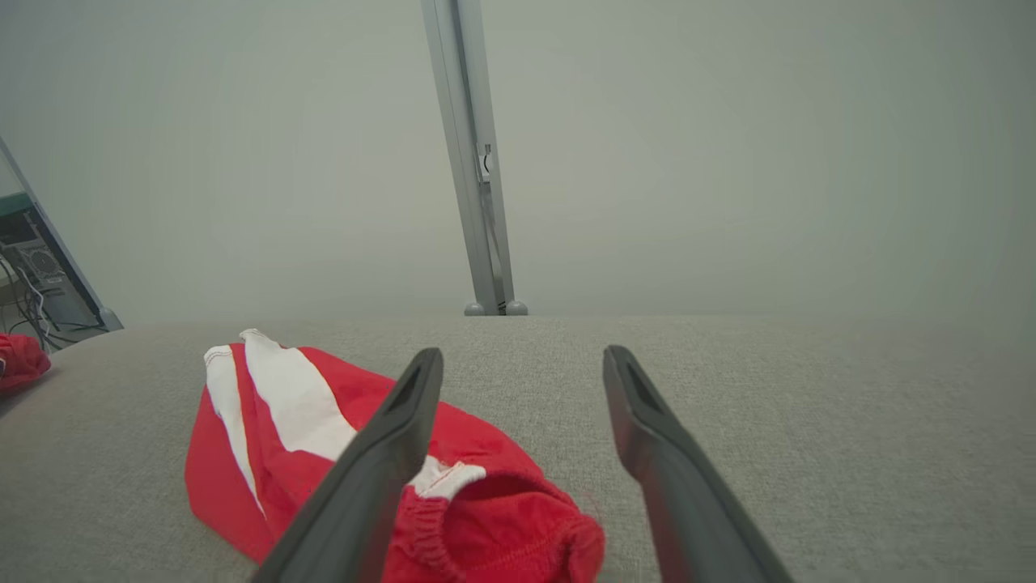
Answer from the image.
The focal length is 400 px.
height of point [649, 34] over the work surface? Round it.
27 centimeters.

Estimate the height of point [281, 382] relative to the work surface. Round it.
5 centimeters.

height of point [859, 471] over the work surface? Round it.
0 centimeters.

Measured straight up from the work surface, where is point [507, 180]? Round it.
10 centimeters.

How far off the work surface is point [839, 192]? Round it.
6 centimeters.

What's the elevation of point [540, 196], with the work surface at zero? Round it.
7 centimeters.

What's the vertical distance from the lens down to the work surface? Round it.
18 centimeters.

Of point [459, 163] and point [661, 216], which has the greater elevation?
Point [459, 163].

